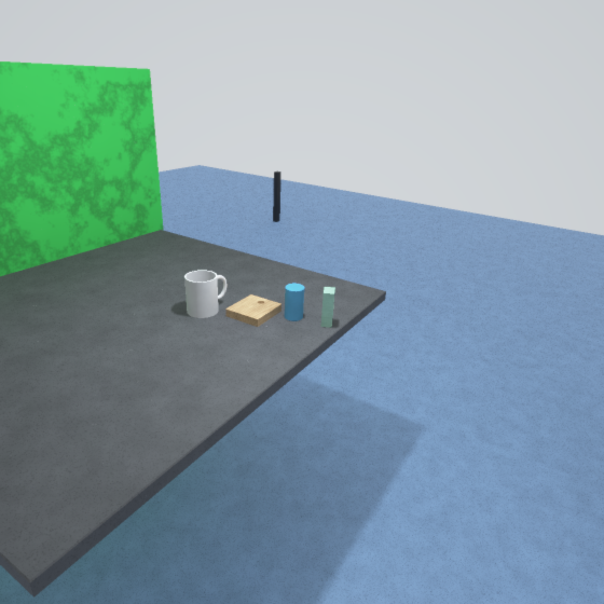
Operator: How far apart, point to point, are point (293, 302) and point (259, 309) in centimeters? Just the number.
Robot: 9.3
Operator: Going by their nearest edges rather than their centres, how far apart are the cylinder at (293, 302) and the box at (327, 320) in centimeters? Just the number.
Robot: 4.8
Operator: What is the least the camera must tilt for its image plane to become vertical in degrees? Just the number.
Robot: 25
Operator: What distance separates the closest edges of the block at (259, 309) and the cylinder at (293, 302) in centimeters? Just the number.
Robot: 2.0
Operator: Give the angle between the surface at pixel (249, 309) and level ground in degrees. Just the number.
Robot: 0
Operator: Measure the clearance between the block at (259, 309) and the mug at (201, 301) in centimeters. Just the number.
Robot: 2.8
